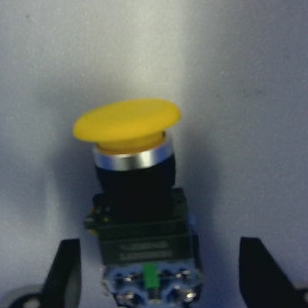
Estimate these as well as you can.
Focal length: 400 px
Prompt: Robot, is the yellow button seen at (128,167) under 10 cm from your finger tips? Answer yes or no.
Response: Yes.

